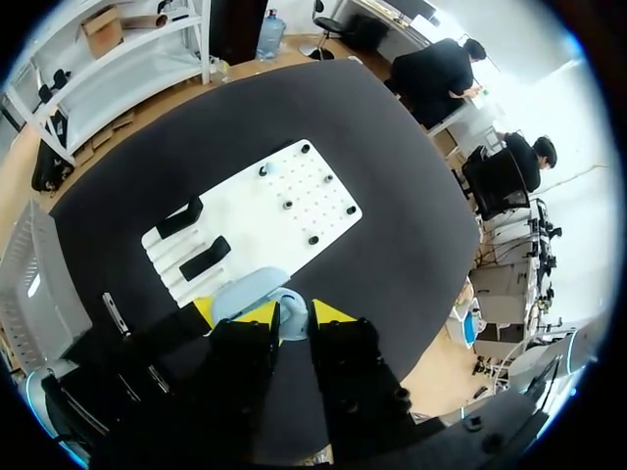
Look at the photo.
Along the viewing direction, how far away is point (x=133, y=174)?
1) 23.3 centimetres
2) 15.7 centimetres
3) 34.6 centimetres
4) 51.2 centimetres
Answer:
1
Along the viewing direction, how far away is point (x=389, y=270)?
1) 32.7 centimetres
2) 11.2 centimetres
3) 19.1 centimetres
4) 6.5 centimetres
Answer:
1
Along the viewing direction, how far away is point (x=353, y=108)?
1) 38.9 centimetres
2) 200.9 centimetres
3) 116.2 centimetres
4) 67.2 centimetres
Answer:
1
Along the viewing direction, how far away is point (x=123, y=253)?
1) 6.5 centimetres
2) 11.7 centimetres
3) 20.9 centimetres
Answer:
3
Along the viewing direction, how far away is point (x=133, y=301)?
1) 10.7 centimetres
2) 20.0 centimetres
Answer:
2
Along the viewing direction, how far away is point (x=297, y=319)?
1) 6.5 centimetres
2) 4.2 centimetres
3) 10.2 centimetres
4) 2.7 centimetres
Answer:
3
